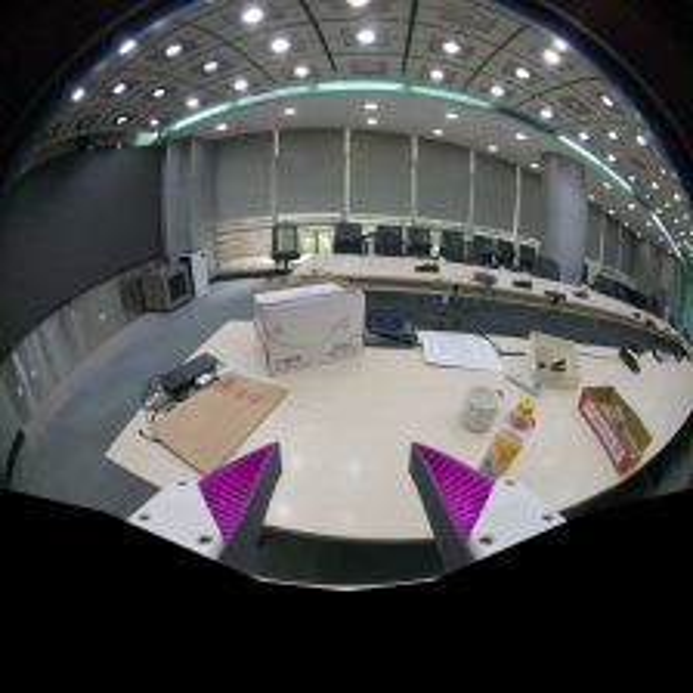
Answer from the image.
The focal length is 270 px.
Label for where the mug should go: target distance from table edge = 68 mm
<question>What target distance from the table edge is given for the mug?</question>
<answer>68 mm</answer>
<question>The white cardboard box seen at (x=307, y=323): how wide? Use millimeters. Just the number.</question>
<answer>320</answer>
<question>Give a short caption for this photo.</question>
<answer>Gripper's fisheye view of a meeting room table</answer>
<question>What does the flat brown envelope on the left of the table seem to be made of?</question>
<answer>It seems to be made of brown kraft paper.</answer>
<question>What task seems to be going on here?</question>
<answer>The open, empty gripper seems to be facing a table of objects, perhaps about to pick one up, but the exact task isn't clear.</answer>
